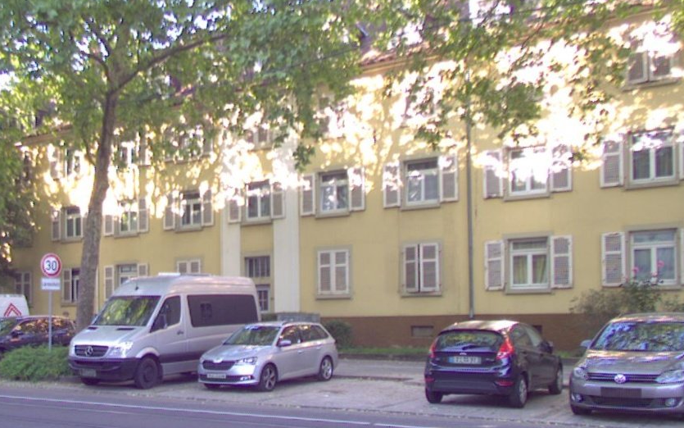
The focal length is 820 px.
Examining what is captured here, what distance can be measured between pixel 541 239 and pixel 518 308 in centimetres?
226

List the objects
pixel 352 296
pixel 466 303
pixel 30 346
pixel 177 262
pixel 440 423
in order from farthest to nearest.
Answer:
pixel 177 262
pixel 352 296
pixel 466 303
pixel 30 346
pixel 440 423

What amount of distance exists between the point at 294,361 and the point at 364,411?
407cm

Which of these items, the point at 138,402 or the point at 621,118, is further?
the point at 621,118

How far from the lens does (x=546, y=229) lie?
90.7ft

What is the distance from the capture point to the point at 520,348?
48.6 ft

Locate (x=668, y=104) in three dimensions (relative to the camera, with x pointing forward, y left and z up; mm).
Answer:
(26565, -9141, 2950)

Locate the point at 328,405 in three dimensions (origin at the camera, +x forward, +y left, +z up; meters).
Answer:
(15.21, 0.25, -3.44)

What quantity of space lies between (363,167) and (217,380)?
14729mm

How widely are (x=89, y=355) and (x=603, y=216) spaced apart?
651 inches

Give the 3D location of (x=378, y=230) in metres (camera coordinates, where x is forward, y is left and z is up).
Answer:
(30.15, -1.23, -0.60)

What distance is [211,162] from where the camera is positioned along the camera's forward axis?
33733 millimetres

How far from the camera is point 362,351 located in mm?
29123

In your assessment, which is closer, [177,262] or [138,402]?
[138,402]

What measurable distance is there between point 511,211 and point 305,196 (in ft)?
24.7

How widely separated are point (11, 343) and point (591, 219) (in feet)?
58.4

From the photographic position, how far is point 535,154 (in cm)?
2856

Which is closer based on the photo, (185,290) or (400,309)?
(185,290)

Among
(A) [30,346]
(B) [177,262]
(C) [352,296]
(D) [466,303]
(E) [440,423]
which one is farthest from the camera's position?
(B) [177,262]

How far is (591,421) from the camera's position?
13233 millimetres

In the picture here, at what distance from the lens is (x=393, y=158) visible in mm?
30169

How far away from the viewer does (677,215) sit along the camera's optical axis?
1028 inches

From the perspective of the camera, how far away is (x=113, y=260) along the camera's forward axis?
35.7 m
